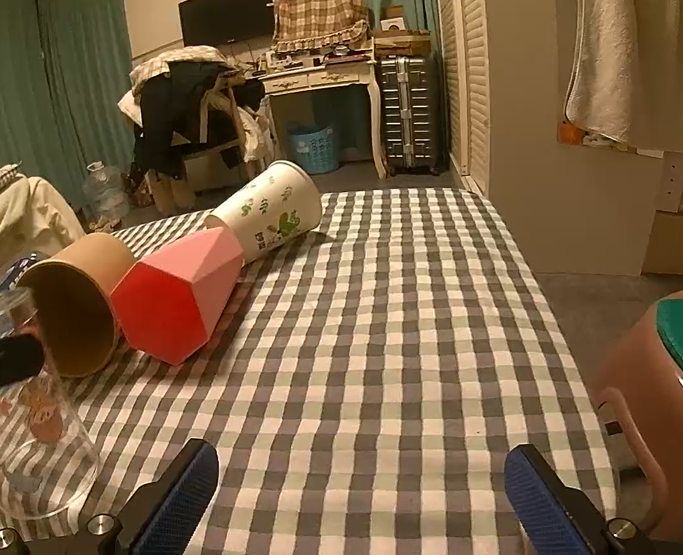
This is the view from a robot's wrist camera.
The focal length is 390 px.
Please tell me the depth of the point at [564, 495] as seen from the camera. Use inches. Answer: 2.7 inches.
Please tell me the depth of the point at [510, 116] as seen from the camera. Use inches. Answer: 36.6 inches.
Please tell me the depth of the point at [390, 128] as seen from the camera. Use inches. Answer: 81.4 inches.
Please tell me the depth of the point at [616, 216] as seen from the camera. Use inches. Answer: 39.4 inches.
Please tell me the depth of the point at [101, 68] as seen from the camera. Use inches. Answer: 96.8 inches.
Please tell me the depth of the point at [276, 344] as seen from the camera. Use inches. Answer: 8.6 inches.
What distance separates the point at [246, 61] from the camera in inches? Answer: 90.4 inches.
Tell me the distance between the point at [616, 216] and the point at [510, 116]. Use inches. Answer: 18.5 inches.
